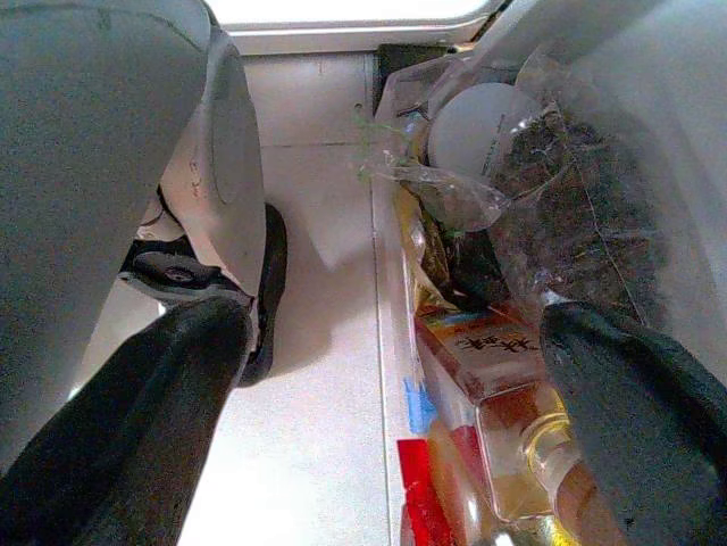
How far away from the viewer does point <251, 468> sit?
[A] 55.9cm
[B] 104.1cm
A
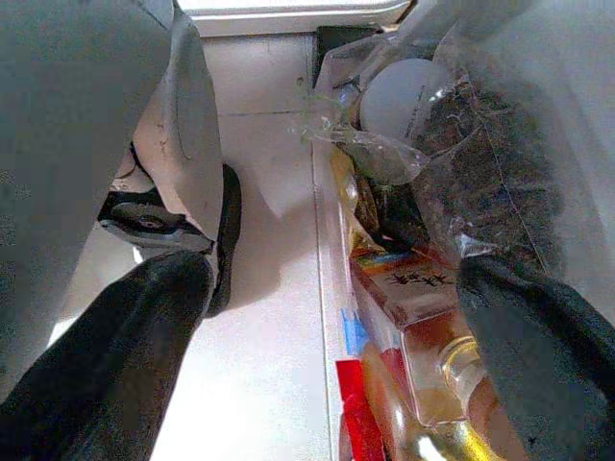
How far away from the viewer does point <118, 227> sit?
[A] 57.5cm
[B] 5.9cm
[C] 26.9cm
[D] 12.6cm
C
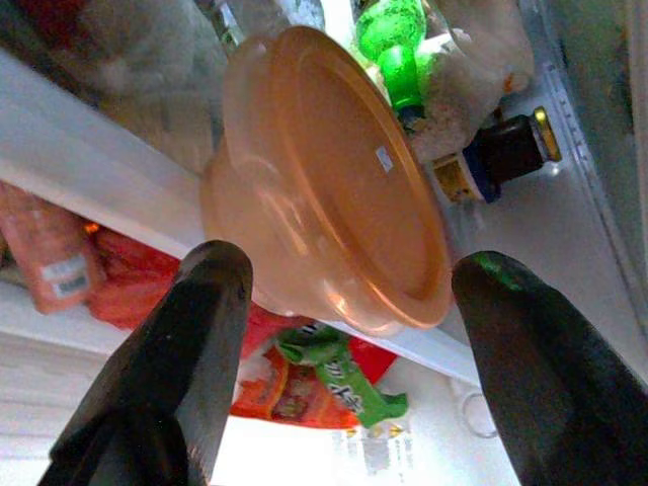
How far away from the viewer does point <610, 360> sit?
[A] 6.2cm
[B] 16.9cm
[C] 27.9cm
[D] 10.2cm
A
